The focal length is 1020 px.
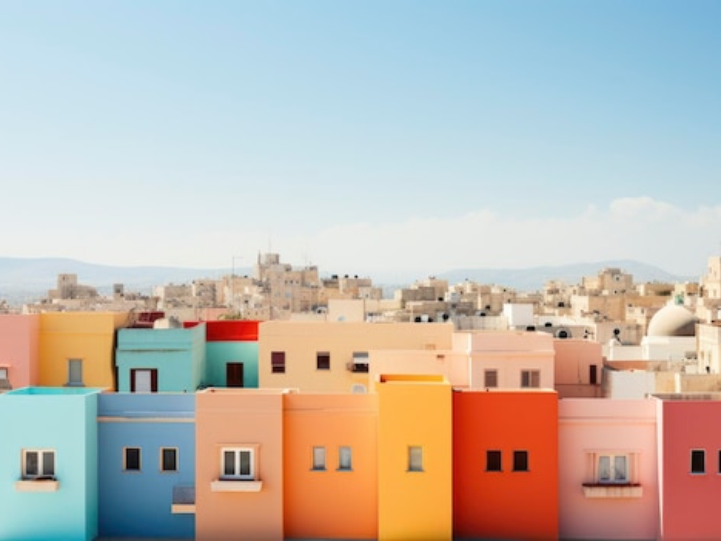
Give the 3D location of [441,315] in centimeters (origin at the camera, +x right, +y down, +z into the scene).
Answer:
(556, 308, 6976)

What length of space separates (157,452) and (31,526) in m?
3.69

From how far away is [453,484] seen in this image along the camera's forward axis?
26.7m

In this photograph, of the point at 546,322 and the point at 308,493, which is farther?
the point at 546,322

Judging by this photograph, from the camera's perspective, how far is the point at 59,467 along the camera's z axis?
26.8m

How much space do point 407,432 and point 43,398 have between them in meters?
9.41

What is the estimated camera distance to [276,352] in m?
36.9

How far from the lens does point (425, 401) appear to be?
2615cm

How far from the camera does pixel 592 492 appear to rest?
26399 millimetres

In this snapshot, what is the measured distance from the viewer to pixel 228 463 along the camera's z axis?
26.8 metres

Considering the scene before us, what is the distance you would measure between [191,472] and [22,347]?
37.0 feet

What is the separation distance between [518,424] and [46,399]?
1221 cm

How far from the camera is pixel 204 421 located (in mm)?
26689

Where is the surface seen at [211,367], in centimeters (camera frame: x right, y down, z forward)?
(-558, 365, 3853)

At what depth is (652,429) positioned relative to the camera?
2652cm

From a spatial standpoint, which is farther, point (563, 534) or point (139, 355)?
point (139, 355)

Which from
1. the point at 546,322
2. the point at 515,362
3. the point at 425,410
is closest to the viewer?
the point at 425,410

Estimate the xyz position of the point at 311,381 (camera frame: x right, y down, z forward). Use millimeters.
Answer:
(-1749, 4010, 36862)

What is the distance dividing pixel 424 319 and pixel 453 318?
1772 mm

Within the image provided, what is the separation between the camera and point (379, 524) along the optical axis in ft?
86.5

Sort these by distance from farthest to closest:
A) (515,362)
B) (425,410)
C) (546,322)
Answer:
(546,322)
(515,362)
(425,410)

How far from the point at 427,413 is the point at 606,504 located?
17.8 ft
